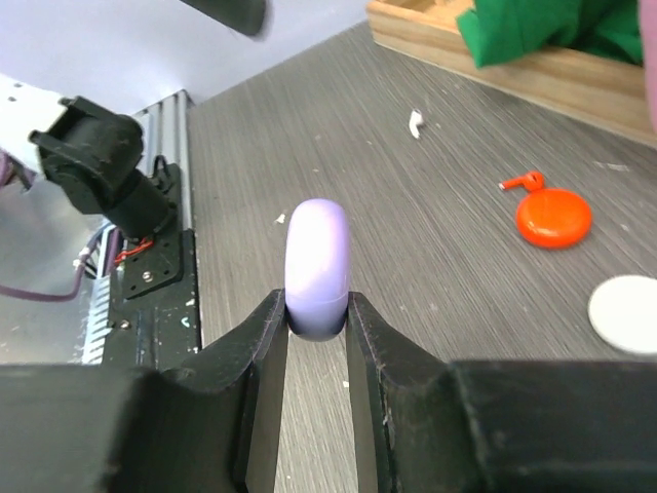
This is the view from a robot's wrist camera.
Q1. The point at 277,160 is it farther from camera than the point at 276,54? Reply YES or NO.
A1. NO

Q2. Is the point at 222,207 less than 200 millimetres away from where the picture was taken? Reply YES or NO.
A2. NO

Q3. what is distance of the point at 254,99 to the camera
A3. 579 millimetres

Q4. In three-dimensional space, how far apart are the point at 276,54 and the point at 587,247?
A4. 556 millimetres

